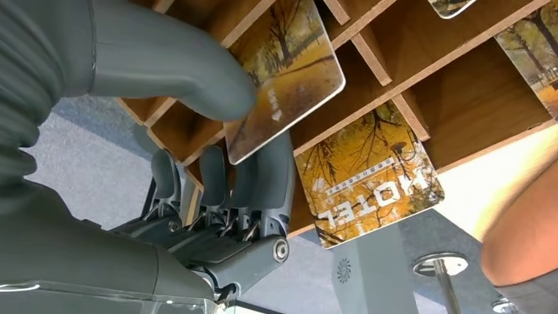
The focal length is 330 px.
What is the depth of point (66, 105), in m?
1.20
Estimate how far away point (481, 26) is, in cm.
10.4
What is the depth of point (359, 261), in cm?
104.3
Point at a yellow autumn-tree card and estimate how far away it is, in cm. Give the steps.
Pixel: (365, 169)
Endpoints: (306, 198), (424, 148)
Size in the image = sqrt((424 - 306)^2 + (198 - 148)^2) = 128 px
Real size: about 5.3 cm
Distance = focal length * real size / size in the image = 330 * 5.3 / 128 = 13.7 cm
